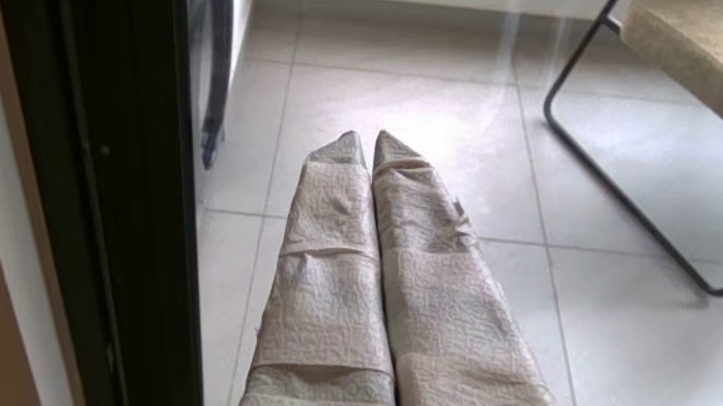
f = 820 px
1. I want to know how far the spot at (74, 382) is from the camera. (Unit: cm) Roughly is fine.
87 centimeters.
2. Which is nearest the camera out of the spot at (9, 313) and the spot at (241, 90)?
The spot at (9, 313).
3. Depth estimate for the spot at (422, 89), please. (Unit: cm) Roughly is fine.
204 centimeters.
